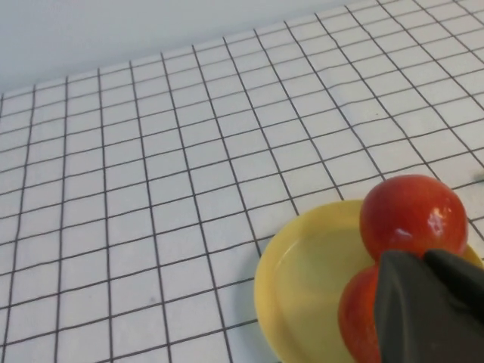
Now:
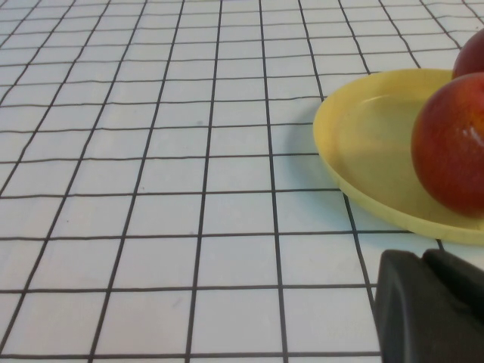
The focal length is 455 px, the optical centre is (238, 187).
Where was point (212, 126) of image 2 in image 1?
[165, 302]
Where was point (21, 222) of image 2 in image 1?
out of view
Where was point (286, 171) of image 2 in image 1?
[240, 346]
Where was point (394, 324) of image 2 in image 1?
on the gripper
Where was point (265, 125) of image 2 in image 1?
[212, 289]
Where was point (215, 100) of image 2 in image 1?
[161, 265]
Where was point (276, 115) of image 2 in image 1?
[219, 272]
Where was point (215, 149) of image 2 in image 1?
[173, 332]
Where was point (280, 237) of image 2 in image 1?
out of view
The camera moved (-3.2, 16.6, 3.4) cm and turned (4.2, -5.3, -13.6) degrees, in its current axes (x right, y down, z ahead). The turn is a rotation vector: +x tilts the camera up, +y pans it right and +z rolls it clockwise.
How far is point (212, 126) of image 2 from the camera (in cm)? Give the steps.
In image 1: (165, 302)
Lens distortion: small
Without the rotation = (165, 302) rotated by (-4.2, 5.3, 13.6) degrees = (177, 320)
Shift in y = 320 - 126 = 194 px
Pixels from centre = 320 - 187 = 133 px
Depth = (focal length * move down - pixels from centre * move ahead) / shift = (455 * 16.6 - 133 * 3.4) / 194 = (7553 - 452.2) / 194 = 7100.8 / 194 = 36.6 cm
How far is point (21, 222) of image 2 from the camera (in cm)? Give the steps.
In image 1: out of view, so can't triangulate
Depth ~ 29.8 cm
